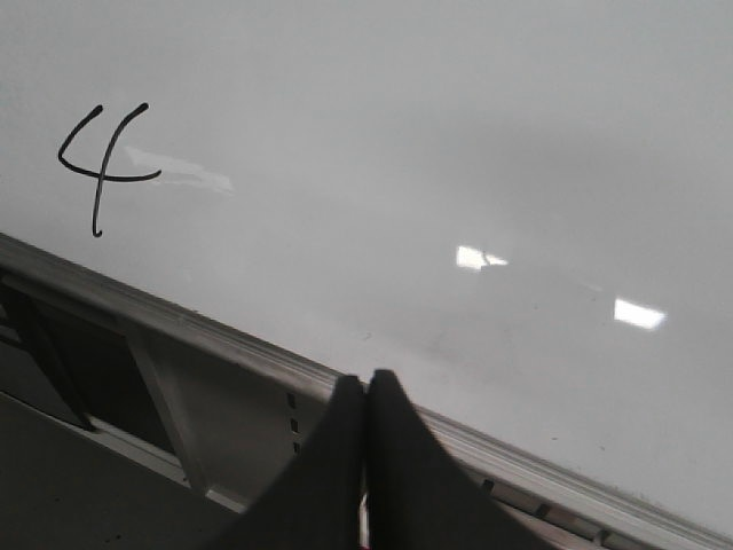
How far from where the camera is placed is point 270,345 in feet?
1.055

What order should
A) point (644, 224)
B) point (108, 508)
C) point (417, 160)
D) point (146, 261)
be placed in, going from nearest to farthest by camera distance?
point (644, 224) → point (417, 160) → point (146, 261) → point (108, 508)

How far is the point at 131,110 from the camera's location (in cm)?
34.2

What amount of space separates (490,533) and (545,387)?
234 mm

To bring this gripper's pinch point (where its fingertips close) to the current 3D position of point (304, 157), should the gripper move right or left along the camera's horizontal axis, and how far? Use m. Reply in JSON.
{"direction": "left", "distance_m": 0.038}

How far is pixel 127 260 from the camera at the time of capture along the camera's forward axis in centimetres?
34.7

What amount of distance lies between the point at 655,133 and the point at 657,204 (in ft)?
0.108

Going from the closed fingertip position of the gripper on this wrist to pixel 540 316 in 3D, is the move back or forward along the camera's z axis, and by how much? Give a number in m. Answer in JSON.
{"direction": "forward", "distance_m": 0.165}

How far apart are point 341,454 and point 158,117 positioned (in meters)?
0.305

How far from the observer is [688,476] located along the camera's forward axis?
26.6 centimetres

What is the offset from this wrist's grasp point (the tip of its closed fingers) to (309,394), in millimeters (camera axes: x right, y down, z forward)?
(-35, 41, 193)

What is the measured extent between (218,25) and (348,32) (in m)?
0.081

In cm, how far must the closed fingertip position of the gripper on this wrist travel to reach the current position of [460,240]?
18.6

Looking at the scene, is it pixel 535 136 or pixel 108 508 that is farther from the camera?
pixel 108 508

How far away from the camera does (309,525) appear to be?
0.065 metres

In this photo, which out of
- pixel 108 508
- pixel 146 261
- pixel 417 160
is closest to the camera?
pixel 417 160

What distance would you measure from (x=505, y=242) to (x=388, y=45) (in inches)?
4.75

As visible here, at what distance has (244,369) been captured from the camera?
320 millimetres

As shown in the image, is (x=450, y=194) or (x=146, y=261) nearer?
(x=450, y=194)

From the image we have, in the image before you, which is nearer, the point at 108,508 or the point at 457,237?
the point at 457,237

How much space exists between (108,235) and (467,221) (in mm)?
222

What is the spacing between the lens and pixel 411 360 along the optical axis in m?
0.301

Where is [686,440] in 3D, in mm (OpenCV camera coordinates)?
(148, 83, 266)

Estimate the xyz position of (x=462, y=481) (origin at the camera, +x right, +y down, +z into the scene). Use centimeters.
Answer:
(1.2, 2.9, 7.5)

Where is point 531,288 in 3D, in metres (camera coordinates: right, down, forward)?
(0.081, 0.013, 0.282)

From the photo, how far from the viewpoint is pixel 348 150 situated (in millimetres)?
307

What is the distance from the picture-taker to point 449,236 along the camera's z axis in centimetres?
29.3
